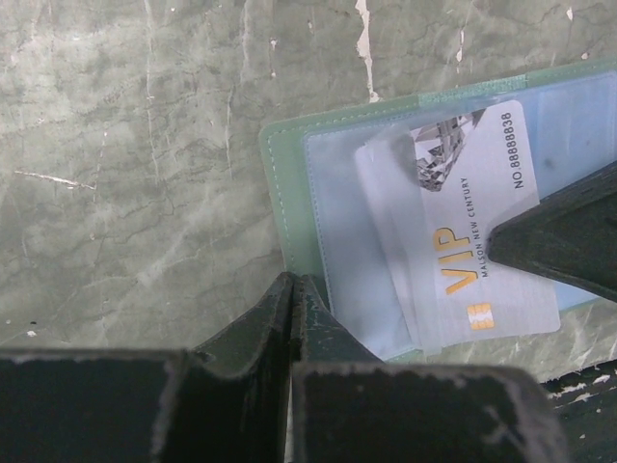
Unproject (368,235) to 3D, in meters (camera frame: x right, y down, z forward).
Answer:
(0.022, 0.002, 0.151)

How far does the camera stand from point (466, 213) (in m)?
0.14

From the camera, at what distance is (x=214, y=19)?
0.13 meters

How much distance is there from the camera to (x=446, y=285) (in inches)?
6.10

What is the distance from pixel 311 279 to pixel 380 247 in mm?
30

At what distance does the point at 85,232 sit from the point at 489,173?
0.13 meters

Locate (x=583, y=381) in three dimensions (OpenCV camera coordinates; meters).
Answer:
(0.139, 0.076, 0.207)

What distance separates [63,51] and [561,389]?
0.25 meters

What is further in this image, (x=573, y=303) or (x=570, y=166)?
(x=573, y=303)

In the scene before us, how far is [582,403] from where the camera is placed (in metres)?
0.21

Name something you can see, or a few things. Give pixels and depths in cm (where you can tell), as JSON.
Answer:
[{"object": "VIP card", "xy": [474, 261], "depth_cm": 15.1}, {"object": "bench", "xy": [78, 145], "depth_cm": 12.5}, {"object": "clear pocket", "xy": [338, 222]}, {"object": "open card holder", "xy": [275, 192], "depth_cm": 14.3}]

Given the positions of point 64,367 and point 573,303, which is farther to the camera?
point 573,303

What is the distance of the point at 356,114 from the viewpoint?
14.4 cm

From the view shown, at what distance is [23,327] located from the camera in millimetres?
133

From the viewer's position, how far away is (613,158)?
0.555 ft

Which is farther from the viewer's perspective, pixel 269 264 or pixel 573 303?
pixel 573 303

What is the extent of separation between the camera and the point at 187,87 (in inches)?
5.07
